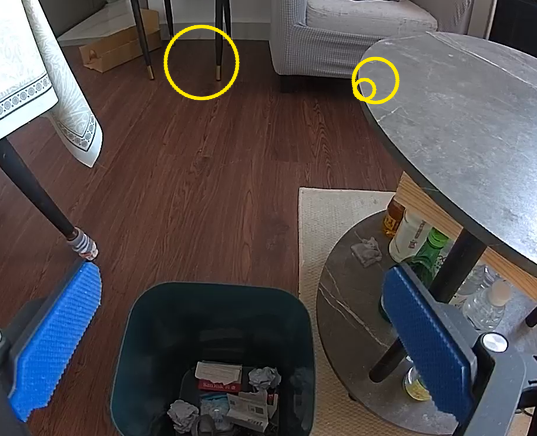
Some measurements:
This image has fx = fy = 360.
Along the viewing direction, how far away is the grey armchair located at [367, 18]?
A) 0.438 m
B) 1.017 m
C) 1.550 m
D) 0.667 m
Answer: B
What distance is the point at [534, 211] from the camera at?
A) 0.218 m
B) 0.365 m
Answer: A
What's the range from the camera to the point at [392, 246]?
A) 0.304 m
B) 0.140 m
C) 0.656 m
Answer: C
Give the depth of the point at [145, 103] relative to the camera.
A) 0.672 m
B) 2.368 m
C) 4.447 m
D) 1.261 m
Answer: D
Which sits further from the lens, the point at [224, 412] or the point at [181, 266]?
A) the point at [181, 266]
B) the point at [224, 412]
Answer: A
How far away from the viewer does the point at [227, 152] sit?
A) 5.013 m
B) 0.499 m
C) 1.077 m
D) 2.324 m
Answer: C
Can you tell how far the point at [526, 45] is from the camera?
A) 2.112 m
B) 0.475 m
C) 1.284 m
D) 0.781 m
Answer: C
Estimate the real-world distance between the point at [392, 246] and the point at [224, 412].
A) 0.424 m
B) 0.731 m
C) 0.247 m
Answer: A
